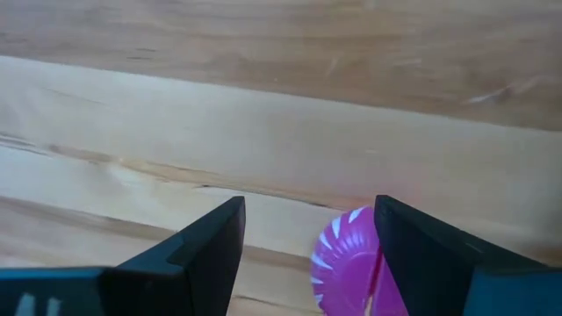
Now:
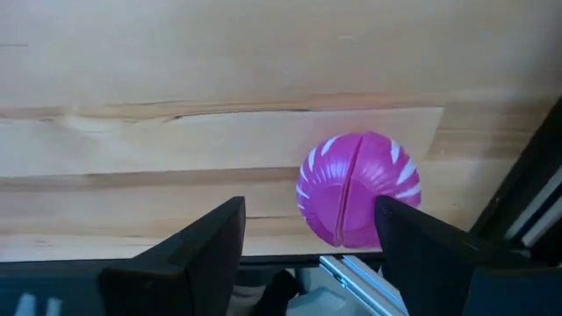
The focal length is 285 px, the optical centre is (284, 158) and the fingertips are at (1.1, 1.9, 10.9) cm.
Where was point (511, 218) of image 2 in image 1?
out of view
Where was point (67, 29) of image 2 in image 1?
[141, 98]
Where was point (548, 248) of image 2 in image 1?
out of view
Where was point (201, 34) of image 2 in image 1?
[245, 123]
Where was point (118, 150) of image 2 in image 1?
[142, 202]
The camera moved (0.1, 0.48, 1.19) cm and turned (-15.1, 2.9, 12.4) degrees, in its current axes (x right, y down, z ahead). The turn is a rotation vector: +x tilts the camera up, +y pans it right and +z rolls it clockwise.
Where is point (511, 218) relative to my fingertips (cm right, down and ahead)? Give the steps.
Match in image 1: out of view, so can't triangulate
Depth by eye ≈ 16.3 cm
Right of the camera = (x - centre x) × depth / focal length = (511 - 284) × 16.3 / 285 = 13.0 cm
Down from the camera = (y - centre y) × depth / focal length = (218 - 158) × 16.3 / 285 = 3.4 cm
Offset = (right, down, depth) - fingertips = (13.0, 3.4, 16.3) - (1.1, 1.9, 10.9) = (11.9, 1.5, 5.4) cm
Between the fingers? no
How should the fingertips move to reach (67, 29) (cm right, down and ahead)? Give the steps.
Match in image 1: (141, 98)
Lens distortion: small
Corrected for the turn = (141, 98) rotated by (15.1, -2.9, -12.4) degrees = (90, 50)
Parallax in x = 90 - 67 = 23 px
Pixels from centre = 90 - 284 = -194 px
Depth = (focal length × move right - pixels from centre × move ahead) / parallax = (285 × 0.1 - (-194) × 1.19) / 23 = (28.5 - (-230.86)) / 23 = 259.36 / 23 = 11.3 cm
Right of the camera ≈ -8.8 cm
Down from the camera ≈ -5.2 cm
Offset = (right, down, depth) - fingertips = (-8.8, -5.2, 11.3) - (1.1, 1.9, 10.9) = (-9.9, -7.1, 0.4) cm
Between the fingers? no
